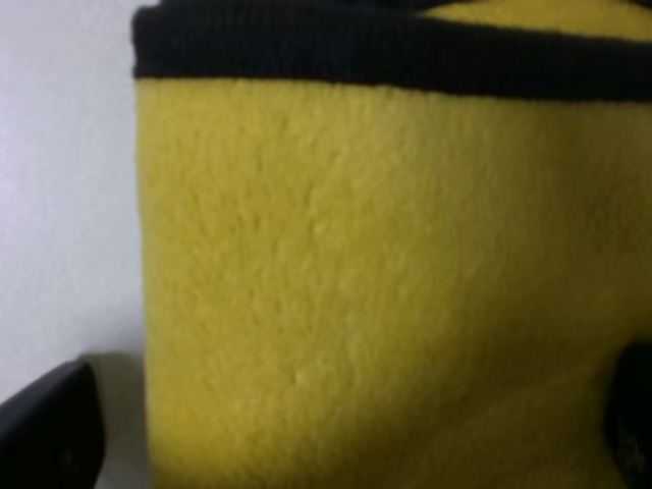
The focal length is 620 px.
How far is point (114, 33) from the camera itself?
118mm

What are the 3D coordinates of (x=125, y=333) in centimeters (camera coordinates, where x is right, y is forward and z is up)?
(-4.1, 12.8, -1.9)

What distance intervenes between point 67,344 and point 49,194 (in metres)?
0.031

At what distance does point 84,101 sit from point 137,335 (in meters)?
0.048

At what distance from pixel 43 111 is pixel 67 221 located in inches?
0.86

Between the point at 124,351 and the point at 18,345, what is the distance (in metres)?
0.021

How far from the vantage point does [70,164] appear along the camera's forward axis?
0.123 metres

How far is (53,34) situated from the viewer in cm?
11.9

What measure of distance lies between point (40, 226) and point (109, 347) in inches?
1.10

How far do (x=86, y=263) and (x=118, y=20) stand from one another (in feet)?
0.156

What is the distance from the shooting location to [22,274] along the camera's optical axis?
125 mm

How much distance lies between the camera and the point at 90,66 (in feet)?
0.393

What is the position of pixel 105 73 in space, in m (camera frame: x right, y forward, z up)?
(-0.042, 0.120, 0.032)

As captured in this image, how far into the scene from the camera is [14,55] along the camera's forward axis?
0.393 ft

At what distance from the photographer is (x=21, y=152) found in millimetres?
123

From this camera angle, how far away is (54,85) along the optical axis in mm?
121

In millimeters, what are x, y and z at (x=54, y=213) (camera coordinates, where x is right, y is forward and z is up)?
(-54, 124, 5)

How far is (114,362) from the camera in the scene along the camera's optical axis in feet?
0.420
